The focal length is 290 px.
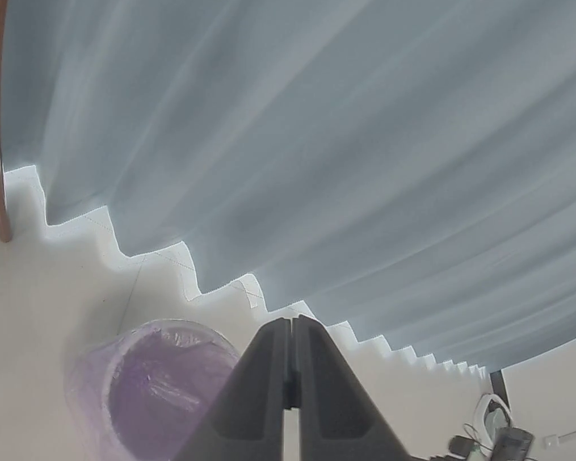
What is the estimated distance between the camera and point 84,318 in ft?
1.736

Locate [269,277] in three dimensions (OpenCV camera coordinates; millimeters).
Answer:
(-51, 131, 821)

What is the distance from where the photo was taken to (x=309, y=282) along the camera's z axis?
2.423ft

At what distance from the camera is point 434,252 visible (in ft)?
2.166

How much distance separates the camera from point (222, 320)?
29.83 inches

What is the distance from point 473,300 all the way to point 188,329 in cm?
79.6

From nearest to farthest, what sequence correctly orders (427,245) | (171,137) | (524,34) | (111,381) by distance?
(524,34), (111,381), (171,137), (427,245)

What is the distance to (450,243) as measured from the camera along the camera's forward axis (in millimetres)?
636

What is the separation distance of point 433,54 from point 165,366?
2.056 feet

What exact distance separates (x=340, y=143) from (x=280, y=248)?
0.217 meters

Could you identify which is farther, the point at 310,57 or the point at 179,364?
the point at 179,364

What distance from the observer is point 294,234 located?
1.666ft

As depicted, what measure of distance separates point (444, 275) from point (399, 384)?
645mm

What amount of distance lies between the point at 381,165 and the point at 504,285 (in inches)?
26.13

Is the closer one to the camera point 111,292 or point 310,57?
point 310,57

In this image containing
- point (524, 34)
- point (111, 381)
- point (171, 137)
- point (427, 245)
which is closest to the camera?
point (524, 34)

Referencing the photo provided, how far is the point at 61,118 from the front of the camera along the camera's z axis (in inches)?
13.92

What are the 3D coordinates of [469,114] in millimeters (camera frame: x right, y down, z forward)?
(223, -132, 306)

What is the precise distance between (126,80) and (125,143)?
159mm

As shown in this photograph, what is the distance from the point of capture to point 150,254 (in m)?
0.694

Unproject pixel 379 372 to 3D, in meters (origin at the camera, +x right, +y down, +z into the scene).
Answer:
(0.339, 0.542, 1.060)

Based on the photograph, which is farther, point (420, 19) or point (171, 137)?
point (171, 137)

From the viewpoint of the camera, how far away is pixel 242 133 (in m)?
0.339
